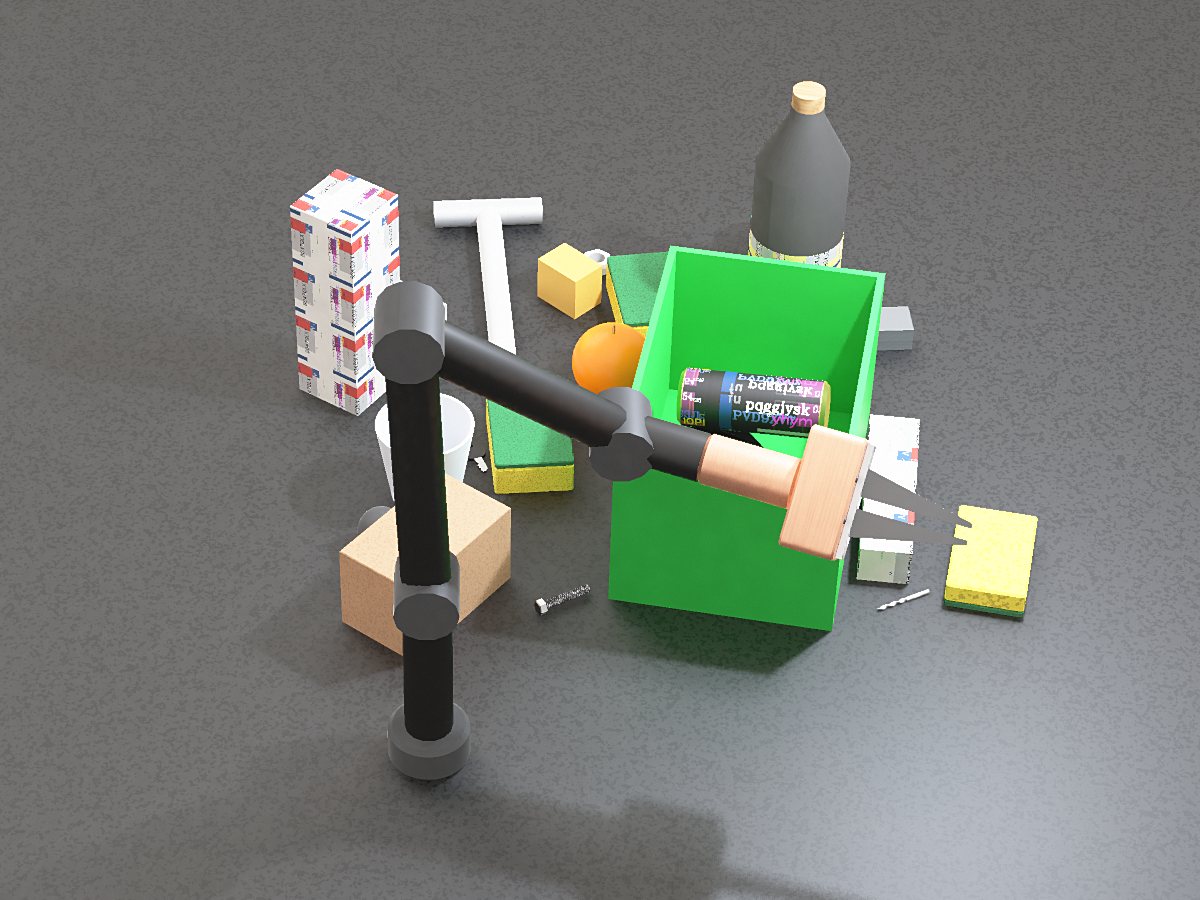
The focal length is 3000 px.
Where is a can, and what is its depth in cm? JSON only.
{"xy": [752, 402], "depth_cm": 268.5}
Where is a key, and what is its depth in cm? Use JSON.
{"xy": [478, 455], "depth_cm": 280.2}
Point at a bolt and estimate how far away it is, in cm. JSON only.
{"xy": [559, 599], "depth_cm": 265.2}
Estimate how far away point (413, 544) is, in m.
2.34
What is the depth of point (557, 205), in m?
3.10
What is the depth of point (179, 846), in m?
2.44
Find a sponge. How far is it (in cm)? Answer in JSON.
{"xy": [991, 562], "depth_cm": 267.7}
